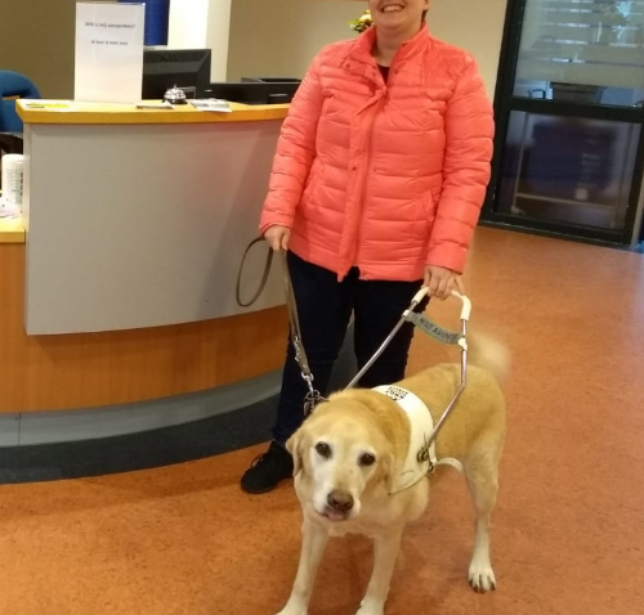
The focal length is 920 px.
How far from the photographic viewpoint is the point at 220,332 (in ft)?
9.65

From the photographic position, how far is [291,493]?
2.59 meters

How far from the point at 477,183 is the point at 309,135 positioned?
45cm

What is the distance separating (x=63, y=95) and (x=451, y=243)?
6409 mm

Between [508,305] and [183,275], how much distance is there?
7.61 feet

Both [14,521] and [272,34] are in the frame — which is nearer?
[14,521]

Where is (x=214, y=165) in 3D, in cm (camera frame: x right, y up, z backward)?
(-31, 41, -267)

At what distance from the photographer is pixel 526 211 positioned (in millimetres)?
6490

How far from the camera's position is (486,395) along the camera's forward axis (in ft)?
6.97

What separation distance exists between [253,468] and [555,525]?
86 centimetres

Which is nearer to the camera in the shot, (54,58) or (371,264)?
(371,264)

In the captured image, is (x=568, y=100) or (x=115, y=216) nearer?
(x=115, y=216)

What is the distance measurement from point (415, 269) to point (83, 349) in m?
1.00

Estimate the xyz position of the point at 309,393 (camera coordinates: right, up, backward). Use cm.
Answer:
(-3, -23, -249)

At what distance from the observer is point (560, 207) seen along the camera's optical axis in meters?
6.39

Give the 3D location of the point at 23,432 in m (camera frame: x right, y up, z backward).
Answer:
(-0.86, -0.36, -2.69)

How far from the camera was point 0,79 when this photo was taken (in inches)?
185

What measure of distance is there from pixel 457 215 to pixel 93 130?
97cm

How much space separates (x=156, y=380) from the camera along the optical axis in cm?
282

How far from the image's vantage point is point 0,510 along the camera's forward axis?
2368 mm

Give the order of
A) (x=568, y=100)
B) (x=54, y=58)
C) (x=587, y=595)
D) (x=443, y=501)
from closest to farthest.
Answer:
(x=587, y=595) < (x=443, y=501) < (x=568, y=100) < (x=54, y=58)

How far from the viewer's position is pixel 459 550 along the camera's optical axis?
2.41 meters

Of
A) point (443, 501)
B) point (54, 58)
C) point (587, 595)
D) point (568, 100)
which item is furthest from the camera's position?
point (54, 58)
